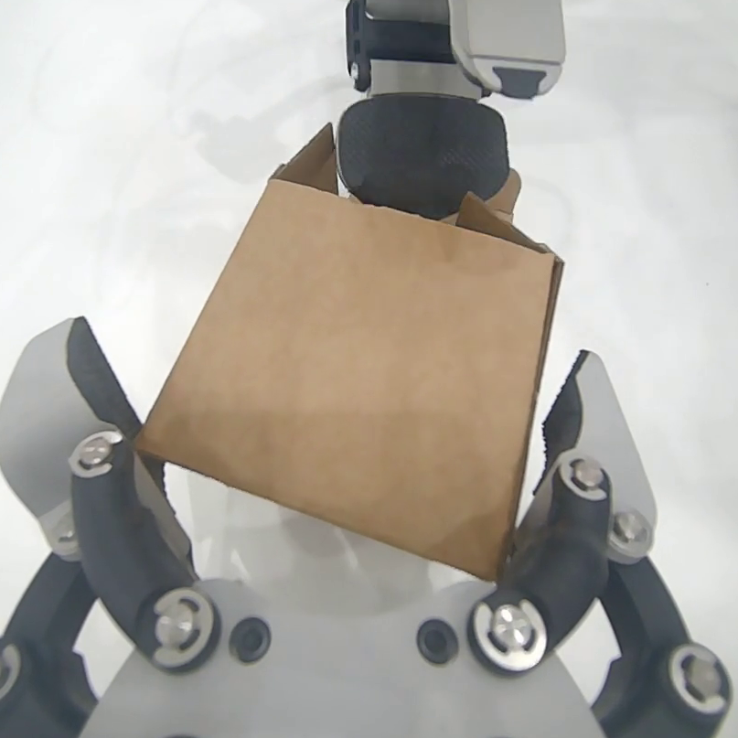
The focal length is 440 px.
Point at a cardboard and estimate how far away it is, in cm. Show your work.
Position in the image: (357, 376)
Endpoints: (218, 282), (534, 405)
Size in the image = sqrt((534 - 218)**2 + (405 - 282)**2) = 339 px
Actual size ~ 8.3 cm
Depth = focal length * actual size / size in the image = 440 * 8.3 / 339 = 10.8 cm
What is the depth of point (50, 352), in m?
0.09
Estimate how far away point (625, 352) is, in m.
0.19
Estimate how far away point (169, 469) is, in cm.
16.9
